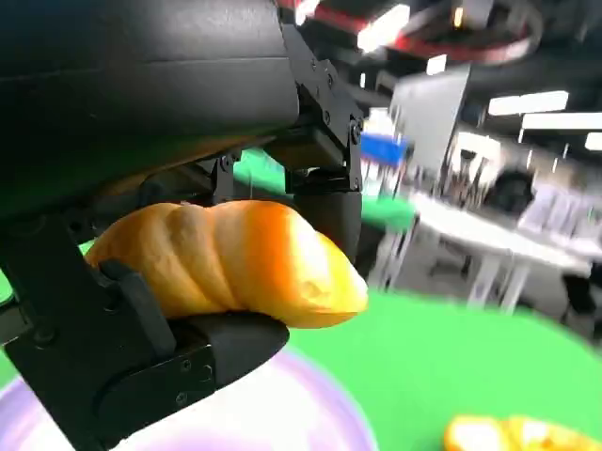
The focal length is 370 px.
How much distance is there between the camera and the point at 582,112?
14.394 feet

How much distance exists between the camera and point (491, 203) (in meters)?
2.97

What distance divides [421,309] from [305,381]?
292 mm

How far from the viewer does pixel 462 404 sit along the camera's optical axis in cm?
31.0

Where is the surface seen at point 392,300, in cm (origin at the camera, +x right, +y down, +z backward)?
(11.9, 10.2, -51.1)

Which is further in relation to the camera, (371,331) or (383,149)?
(383,149)

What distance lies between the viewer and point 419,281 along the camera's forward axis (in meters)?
2.59

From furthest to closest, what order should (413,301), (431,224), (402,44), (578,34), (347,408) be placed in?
(402,44) > (578,34) > (431,224) > (413,301) > (347,408)

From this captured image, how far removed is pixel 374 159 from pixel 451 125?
0.38 meters

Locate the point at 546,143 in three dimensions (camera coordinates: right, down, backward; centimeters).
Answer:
(292.7, -102.6, -447.6)

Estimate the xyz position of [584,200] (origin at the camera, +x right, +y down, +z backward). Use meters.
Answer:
(3.370, -0.320, -4.433)

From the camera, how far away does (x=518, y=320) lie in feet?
1.82

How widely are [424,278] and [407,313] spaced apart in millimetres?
2331

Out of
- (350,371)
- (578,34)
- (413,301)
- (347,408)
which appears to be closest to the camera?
(347,408)

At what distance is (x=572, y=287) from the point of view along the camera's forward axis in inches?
104.25

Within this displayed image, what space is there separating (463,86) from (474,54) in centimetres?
428.8

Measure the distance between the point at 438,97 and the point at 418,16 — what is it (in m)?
4.05

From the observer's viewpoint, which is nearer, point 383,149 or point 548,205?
point 383,149

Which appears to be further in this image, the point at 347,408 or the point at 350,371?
the point at 350,371

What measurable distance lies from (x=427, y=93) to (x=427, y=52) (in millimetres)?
4252

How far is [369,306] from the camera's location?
46.7cm

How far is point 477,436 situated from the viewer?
23.9 centimetres

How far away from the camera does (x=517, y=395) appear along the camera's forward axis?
347 mm
